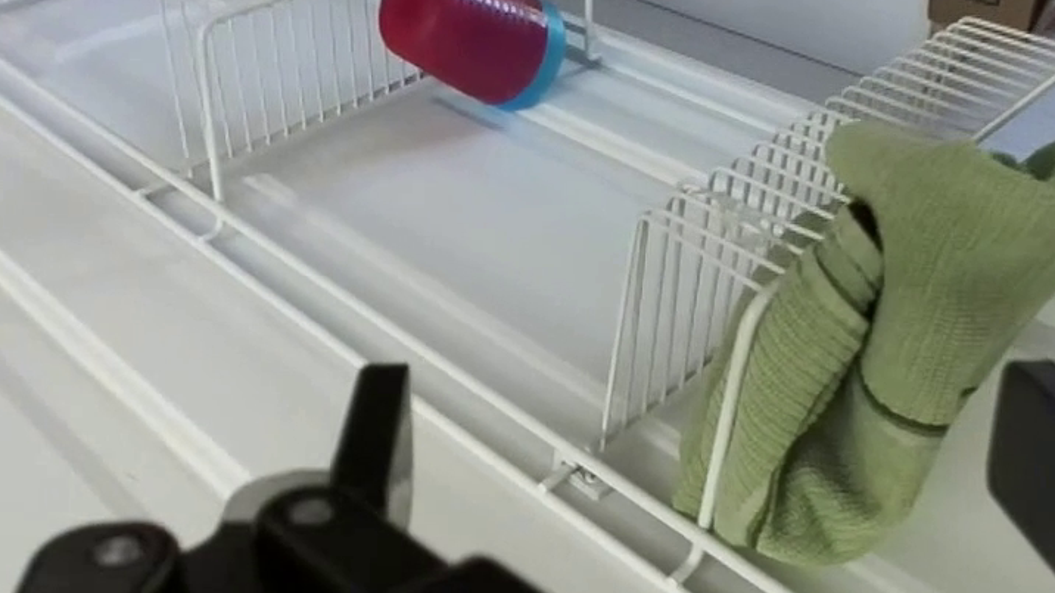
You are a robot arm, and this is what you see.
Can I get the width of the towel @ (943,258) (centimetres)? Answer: 6.4 cm
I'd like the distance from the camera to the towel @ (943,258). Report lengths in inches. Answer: 11.9 in
